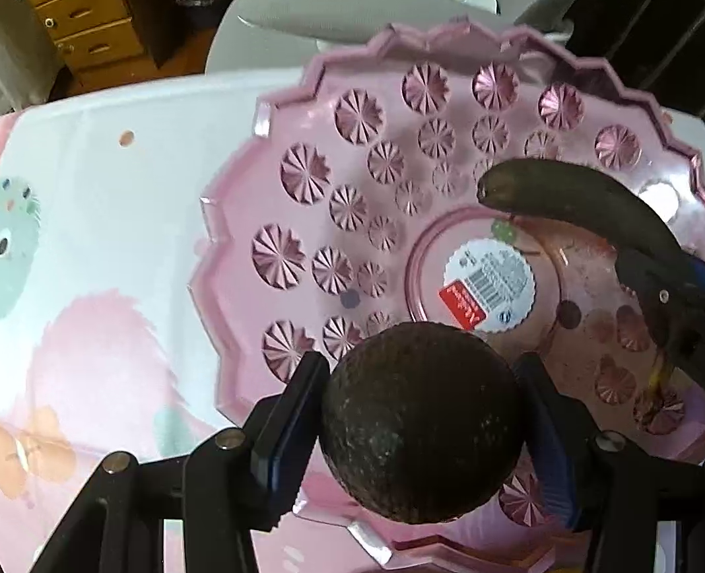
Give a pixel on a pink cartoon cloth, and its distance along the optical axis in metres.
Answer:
(88,222), 0.227 metres

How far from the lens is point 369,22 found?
0.244 metres

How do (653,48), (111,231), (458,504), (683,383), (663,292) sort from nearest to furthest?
1. (458,504)
2. (663,292)
3. (683,383)
4. (111,231)
5. (653,48)

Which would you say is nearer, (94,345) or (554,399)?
(554,399)

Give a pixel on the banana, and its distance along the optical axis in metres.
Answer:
(576,202), 0.157 metres

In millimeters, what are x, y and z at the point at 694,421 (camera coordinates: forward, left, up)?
(136, -160, -70)

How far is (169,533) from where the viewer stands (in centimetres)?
18.1

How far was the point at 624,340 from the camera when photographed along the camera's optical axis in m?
0.188

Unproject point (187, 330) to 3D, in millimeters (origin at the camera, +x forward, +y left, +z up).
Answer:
(211, 91, -25)

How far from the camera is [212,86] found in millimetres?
253

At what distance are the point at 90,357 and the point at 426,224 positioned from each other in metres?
0.217

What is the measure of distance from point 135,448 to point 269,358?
0.390ft

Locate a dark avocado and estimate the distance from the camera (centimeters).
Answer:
(421,423), 8.3 centimeters

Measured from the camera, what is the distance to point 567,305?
212mm

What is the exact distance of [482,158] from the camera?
0.726ft

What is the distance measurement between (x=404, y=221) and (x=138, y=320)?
6.41 inches

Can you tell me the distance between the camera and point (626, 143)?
190mm

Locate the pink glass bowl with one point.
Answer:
[299,208]

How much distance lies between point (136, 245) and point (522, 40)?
0.256 m

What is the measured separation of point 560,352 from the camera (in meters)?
0.202

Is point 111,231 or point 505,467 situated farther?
point 111,231
